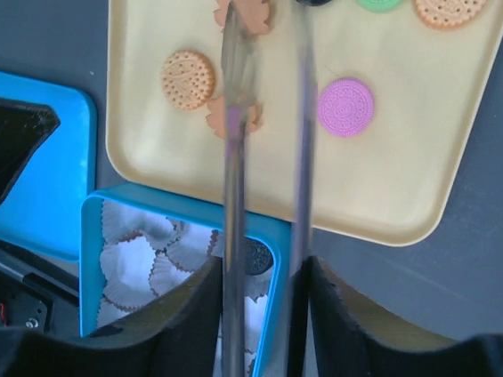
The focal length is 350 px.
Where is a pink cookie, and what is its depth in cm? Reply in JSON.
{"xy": [344, 101], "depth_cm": 27.4}
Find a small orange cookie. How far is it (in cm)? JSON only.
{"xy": [187, 76], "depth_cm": 29.5}
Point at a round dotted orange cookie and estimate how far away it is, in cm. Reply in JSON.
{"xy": [438, 13], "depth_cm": 23.9}
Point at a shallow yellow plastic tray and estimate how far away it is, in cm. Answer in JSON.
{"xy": [385, 180], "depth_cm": 28.7}
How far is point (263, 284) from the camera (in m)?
0.32
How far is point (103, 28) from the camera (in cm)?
31.5
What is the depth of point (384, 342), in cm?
6.2
